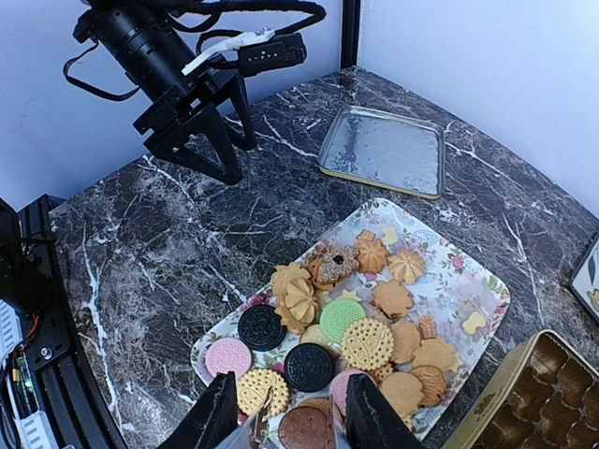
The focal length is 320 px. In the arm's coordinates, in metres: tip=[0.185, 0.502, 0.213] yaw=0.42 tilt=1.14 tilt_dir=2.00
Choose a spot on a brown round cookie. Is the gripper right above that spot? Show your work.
Brown round cookie: pixel (304, 428)
Spot straight below the gripper: (294, 424)
Error right in the image ≈ 0.008 m
Error up in the image ≈ -0.004 m
Image right, in the arm's axes = (cos(yaw), sin(yaw)) = (cos(0.42), sin(0.42)) = (0.913, 0.408)
Image up, in the arm's axes = (-sin(yaw), cos(yaw)) = (-0.408, 0.913)
Move = error right × image right + error up × image up = 0.008 × (0.913, 0.408) + (-0.004) × (-0.408, 0.913) = (0.009, 0.000) m
Goal = tip + move = (0.185, 0.502) + (0.009, 0.000) = (0.194, 0.502) m
Length of the move = √(0.009² + 0.000²) = 0.009 m
Lined up (within 0.02 m)? 0.009 < 0.02, so yes
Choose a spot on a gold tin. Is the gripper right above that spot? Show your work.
Gold tin: pixel (505, 393)
Spot straight below the gripper: (294, 424)
Error right in the image ≈ 0.177 m
Error up in the image ≈ 0.001 m
Image right, in the arm's axes = (cos(yaw), sin(yaw)) = (cos(0.42), sin(0.42)) = (0.913, 0.408)
Image up, in the arm's axes = (-sin(yaw), cos(yaw)) = (-0.408, 0.913)
Move = error right × image right + error up × image up = 0.177 × (0.913, 0.408) + 0.001 × (-0.408, 0.913) = (0.161, 0.073) m
Goal = tip + move = (0.185, 0.502) + (0.161, 0.073) = (0.346, 0.575) m
Length of the move = √(0.161² + 0.073²) = 0.177 m
Lined up (within 0.02 m)? 0.177 ≥ 0.02, so no
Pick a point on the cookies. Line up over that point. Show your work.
Cookies: pixel (368, 344)
Spot straight below the gripper: (294, 424)
Error right in the image ≈ 0.064 m
Error up in the image ≈ 0.067 m
Image right, in the arm's axes = (cos(yaw), sin(yaw)) = (cos(0.42), sin(0.42)) = (0.913, 0.408)
Image up, in the arm's axes = (-sin(yaw), cos(yaw)) = (-0.408, 0.913)
Move = error right × image right + error up × image up = 0.064 × (0.913, 0.408) + 0.067 × (-0.408, 0.913) = (0.031, 0.087) m
Goal = tip + move = (0.185, 0.502) + (0.031, 0.087) = (0.216, 0.589) m
Length of the move = √(0.031² + 0.087²) = 0.092 m
Lined up before moving (within 0.02 m)? 0.092 ≥ 0.02, so no
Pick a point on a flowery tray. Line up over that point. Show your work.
Flowery tray: pixel (487, 290)
Spot straight below the gripper: (294, 424)
Error right in the image ≈ 0.217 m
Error up in the image ≈ 0.122 m
Image right, in the arm's axes = (cos(yaw), sin(yaw)) = (cos(0.42), sin(0.42)) = (0.913, 0.408)
Image up, in the arm's axes = (-sin(yaw), cos(yaw)) = (-0.408, 0.913)
Move = error right × image right + error up × image up = 0.217 × (0.913, 0.408) + 0.122 × (-0.408, 0.913) = (0.148, 0.200) m
Goal = tip + move = (0.185, 0.502) + (0.148, 0.200) = (0.333, 0.702) m
Length of the move = √(0.148² + 0.200²) = 0.249 m
Lined up before moving (within 0.02 m)? 0.249 ≥ 0.02, so no
